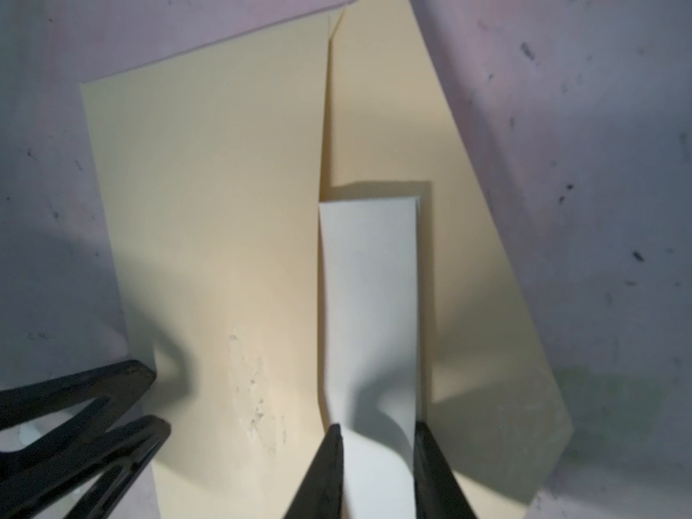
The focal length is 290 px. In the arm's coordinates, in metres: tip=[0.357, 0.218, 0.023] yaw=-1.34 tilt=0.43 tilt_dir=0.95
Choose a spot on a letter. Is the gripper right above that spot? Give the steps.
Letter: at (368, 278)
Going straight down, the gripper lands at: (374, 428)
Offset right in the image ≈ -0.002 m
Offset up in the image ≈ 0.049 m
Image right, in the arm's axes = (cos(yaw), sin(yaw)) = (cos(-1.34), sin(-1.34)) = (0.229, -0.973)
Image up, in the arm's axes = (-sin(yaw), cos(yaw)) = (0.973, 0.229)
Move = offset right × image right + offset up × image up = -0.002 × (0.229, -0.973) + 0.049 × (0.973, 0.229) = (0.047, 0.013) m
Target = tip + move = (0.357, 0.218) + (0.047, 0.013) = (0.404, 0.231) m
Length of the move = √(0.047² + 0.013²) = 0.049 m
Lined up (within 0.02 m)? 0.049 ≥ 0.02, so no
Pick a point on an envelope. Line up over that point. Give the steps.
Envelope: at (220, 202)
Going straight down, the gripper lands at: (374, 428)
Offset right in the image ≈ -0.055 m
Offset up in the image ≈ 0.072 m
Image right, in the arm's axes = (cos(yaw), sin(yaw)) = (cos(-1.34), sin(-1.34)) = (0.229, -0.973)
Image up, in the arm's axes = (-sin(yaw), cos(yaw)) = (0.973, 0.229)
Move = offset right × image right + offset up × image up = -0.055 × (0.229, -0.973) + 0.072 × (0.973, 0.229) = (0.057, 0.070) m
Target = tip + move = (0.357, 0.218) + (0.057, 0.070) = (0.414, 0.288) m
Length of the move = √(0.057² + 0.070²) = 0.090 m
Lined up before moving (within 0.02 m)? 0.090 ≥ 0.02, so no
